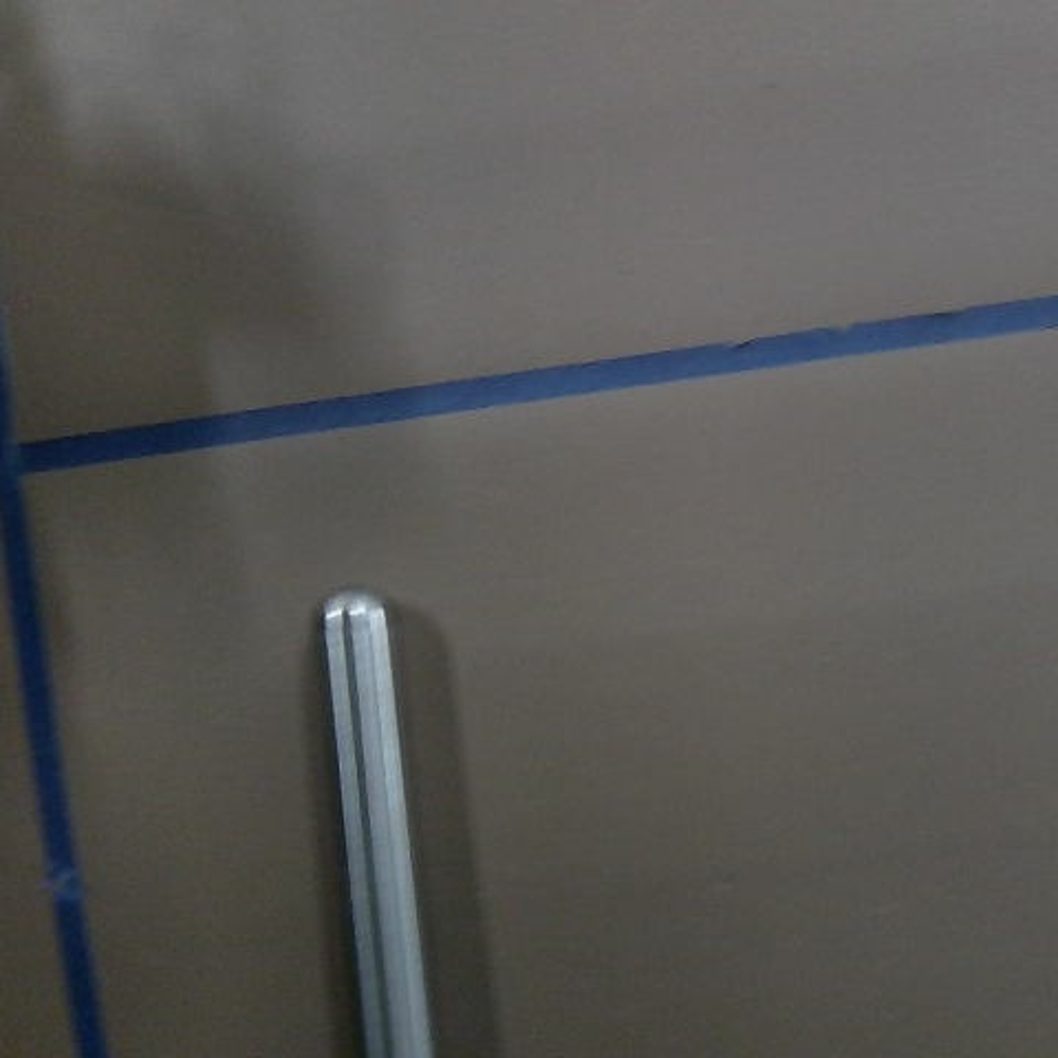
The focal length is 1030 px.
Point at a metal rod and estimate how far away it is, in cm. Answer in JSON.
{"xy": [375, 816], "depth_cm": 29.8}
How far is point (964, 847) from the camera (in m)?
0.31
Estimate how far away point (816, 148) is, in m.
0.31
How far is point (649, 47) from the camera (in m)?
0.31
